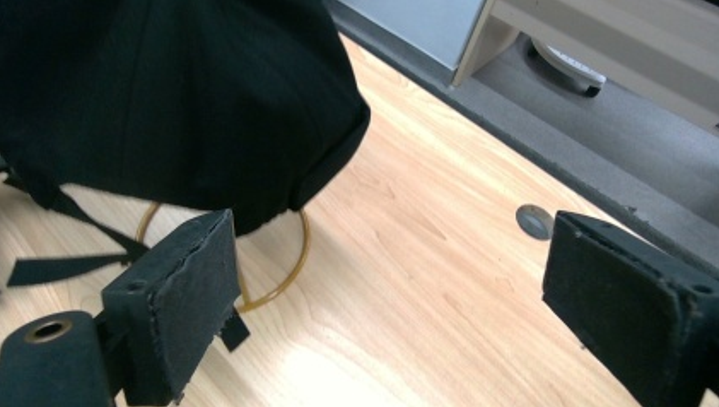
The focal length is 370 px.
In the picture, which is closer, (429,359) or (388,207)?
(429,359)

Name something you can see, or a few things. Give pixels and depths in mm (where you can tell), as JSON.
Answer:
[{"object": "black cap", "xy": [169, 93], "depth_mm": 152}, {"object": "ring", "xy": [294, 272]}, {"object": "disc", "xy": [533, 223], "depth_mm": 431}]

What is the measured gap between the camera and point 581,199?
46.6cm

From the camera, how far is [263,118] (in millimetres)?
169

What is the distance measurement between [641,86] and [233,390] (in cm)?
143.3

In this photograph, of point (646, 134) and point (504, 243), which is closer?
point (504, 243)

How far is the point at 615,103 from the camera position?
1.727 meters

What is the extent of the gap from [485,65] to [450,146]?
1447 mm

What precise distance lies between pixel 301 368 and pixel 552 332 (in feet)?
0.781

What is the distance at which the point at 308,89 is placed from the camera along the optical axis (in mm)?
189

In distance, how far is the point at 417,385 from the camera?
1.006 ft

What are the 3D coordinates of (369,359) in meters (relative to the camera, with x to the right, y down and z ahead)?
(0.009, 0.132, 0.312)

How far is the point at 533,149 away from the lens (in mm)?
1439

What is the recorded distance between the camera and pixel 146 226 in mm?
346

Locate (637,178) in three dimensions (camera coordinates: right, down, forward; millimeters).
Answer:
(1080, -96, 1434)

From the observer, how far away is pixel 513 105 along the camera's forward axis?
158.6 centimetres

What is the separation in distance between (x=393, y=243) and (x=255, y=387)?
0.181m

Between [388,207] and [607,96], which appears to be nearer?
[388,207]
